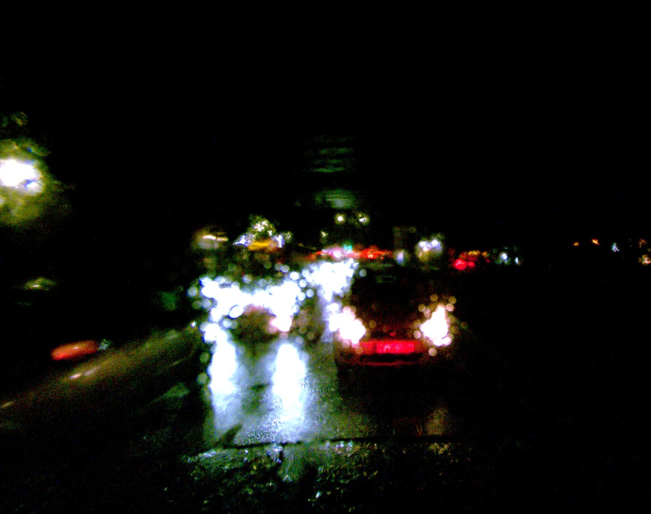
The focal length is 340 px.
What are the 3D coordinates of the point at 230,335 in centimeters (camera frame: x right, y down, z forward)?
(-210, 180, 847)

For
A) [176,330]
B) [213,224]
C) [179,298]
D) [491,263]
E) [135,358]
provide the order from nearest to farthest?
[135,358] → [176,330] → [179,298] → [213,224] → [491,263]

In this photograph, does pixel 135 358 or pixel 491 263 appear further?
pixel 491 263

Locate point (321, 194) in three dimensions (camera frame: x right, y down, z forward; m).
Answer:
(-0.08, -3.24, 18.09)

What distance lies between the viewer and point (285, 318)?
8.71 metres

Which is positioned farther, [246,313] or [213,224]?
[213,224]

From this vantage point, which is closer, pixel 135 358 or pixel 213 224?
pixel 135 358

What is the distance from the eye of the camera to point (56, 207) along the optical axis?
14538 mm

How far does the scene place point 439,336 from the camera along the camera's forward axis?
4622mm

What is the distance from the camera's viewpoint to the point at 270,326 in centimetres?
856

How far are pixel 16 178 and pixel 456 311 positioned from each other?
14.5 meters

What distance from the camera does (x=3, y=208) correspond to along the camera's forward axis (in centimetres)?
1286

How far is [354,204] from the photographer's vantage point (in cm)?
2139

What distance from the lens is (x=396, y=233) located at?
4102 cm

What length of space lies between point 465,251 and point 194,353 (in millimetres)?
70480

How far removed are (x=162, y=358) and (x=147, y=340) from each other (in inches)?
11.5

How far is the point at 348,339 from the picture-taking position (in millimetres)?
4680

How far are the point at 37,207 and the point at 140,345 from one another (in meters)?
13.0

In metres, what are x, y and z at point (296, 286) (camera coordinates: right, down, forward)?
(-0.71, 0.81, 9.78)

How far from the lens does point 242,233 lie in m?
80.8

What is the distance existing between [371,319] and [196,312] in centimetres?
234

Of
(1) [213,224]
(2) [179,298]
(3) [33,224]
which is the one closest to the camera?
(2) [179,298]

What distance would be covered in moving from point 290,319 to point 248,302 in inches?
42.2
